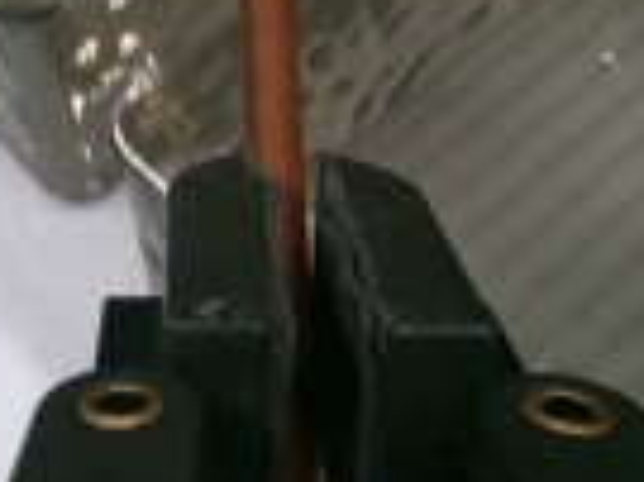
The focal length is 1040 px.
1. What's the range from the camera to pixel (426,102), in inches? Round it. Just the number.
11
2. Estimate how far from the lens pixel (612,436) is. In inches, please. Round it. Just the number.
3
3. Depth to pixel (83,279), please. In inches, please. Round it. Just the number.
10
4. What's the distance from my viewpoint to pixel (517,470), in inches? Round it. Just the number.
3
5. how far away is pixel (617,174) from the camera in this shot
In inches, please. Round it. Just the number.
11
6. How much distance separates the camera from pixel (522,69), in inches? Round it. Just the number.
11
